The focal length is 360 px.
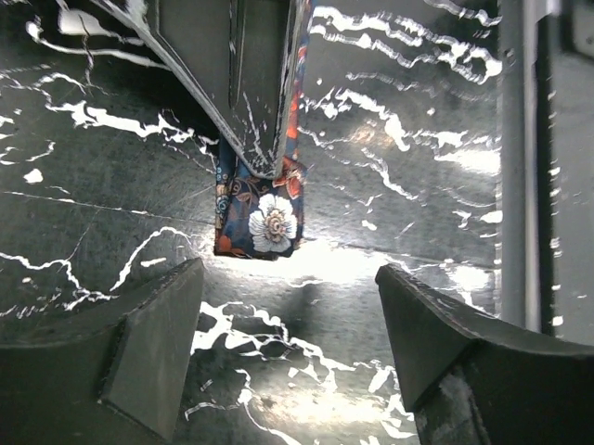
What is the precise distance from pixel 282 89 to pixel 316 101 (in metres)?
0.060

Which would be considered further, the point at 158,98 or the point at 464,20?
the point at 464,20

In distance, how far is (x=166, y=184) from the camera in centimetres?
17.7

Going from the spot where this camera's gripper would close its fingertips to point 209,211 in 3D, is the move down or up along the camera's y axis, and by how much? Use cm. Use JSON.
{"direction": "up", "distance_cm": 2.6}

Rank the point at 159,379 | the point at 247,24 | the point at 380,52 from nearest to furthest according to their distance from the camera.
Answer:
the point at 159,379 < the point at 247,24 < the point at 380,52

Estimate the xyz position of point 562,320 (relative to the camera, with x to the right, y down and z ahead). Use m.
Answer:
(0.169, 0.060, 0.229)

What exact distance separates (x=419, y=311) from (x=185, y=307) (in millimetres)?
75

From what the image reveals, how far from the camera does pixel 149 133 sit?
0.178 metres

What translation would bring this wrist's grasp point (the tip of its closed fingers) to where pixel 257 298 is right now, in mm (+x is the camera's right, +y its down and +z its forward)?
(-18, 17, 32)

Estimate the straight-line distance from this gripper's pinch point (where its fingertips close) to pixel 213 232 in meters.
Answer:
0.053

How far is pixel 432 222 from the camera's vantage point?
215 millimetres

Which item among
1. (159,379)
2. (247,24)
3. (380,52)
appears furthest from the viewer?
(380,52)

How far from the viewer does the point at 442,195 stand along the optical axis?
0.220 meters

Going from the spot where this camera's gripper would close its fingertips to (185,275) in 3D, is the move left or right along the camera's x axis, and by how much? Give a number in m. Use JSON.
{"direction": "left", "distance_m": 0.036}

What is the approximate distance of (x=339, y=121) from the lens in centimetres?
20.8

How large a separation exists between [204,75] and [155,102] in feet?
0.149

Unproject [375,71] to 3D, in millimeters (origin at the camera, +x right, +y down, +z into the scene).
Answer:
(47, -94, 220)

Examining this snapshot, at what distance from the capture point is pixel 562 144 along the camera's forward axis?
0.251 meters

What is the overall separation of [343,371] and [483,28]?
0.246 metres

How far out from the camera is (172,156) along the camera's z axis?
0.590ft

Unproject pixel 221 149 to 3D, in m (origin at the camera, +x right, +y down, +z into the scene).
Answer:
(-0.039, -0.039, 0.183)

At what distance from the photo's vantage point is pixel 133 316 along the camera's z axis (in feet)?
0.284

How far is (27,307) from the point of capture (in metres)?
0.154

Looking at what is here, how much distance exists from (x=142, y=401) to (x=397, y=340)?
8.3 centimetres

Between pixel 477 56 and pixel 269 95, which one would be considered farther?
pixel 477 56

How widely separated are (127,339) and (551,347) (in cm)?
8.8
